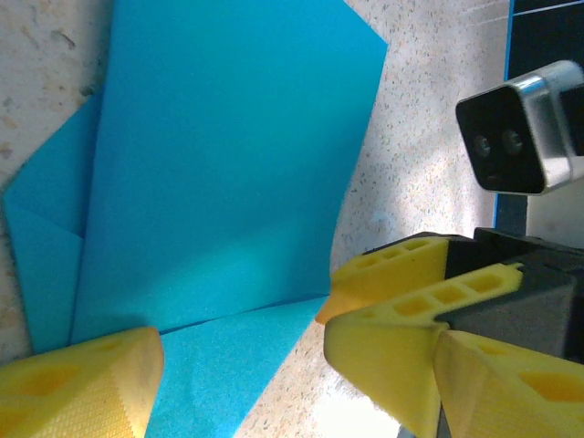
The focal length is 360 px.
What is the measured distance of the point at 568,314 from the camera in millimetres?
97

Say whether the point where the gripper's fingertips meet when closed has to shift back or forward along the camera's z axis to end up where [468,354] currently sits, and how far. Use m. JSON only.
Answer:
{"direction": "back", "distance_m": 0.017}

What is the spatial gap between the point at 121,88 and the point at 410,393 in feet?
0.353

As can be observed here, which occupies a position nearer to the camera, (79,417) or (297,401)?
(79,417)

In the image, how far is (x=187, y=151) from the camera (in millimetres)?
95

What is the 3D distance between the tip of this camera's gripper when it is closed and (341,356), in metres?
0.025

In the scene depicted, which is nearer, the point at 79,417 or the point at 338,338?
the point at 79,417

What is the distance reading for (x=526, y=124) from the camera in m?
0.123

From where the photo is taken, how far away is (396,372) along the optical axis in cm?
9.9

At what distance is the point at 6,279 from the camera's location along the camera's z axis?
0.072 m

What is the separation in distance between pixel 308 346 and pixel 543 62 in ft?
1.779

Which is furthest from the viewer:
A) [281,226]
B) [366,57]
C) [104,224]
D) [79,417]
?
[366,57]

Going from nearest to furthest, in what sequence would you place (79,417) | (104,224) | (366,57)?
(79,417) < (104,224) < (366,57)

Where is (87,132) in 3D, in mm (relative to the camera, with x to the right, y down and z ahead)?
(-46, -19, 80)

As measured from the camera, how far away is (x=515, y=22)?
1.607ft

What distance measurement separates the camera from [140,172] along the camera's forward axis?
0.283 ft

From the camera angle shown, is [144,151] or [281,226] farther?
[281,226]

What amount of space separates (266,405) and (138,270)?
0.299 ft

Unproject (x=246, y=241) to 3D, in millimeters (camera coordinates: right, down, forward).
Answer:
(-15, 8, 118)

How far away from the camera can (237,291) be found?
11.8 centimetres

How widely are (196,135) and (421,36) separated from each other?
0.620ft

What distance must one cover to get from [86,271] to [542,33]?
0.613m

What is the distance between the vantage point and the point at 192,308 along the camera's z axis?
0.343 ft

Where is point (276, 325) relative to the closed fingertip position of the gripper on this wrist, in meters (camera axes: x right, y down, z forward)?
(-0.007, 0.006, 0.041)

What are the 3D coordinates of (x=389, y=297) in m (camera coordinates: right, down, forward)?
(0.042, 0.034, 0.152)

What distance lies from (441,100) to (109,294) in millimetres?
264

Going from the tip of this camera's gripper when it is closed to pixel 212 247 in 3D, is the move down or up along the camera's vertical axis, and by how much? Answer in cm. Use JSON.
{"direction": "up", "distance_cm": 2.5}
